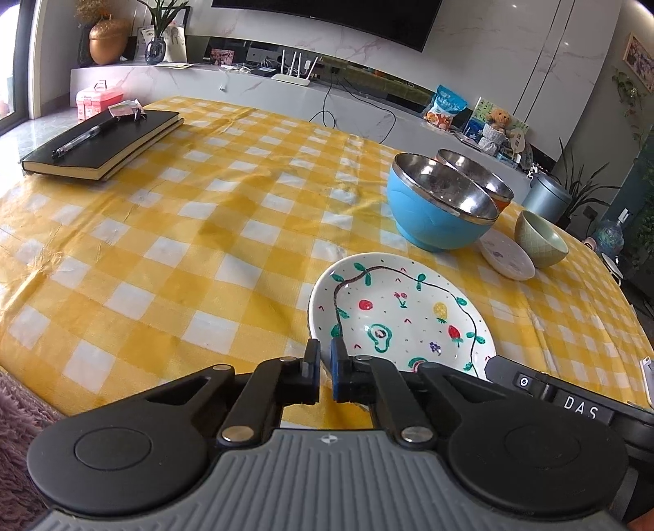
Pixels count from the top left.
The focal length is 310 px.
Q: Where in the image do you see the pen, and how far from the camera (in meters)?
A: 81,138, 0.245 m
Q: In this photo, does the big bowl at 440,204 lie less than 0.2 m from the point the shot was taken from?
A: Nope
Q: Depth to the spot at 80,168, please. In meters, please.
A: 0.216 m
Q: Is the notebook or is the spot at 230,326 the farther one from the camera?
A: The notebook
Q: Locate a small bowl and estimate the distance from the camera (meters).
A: 539,239, 0.333 m
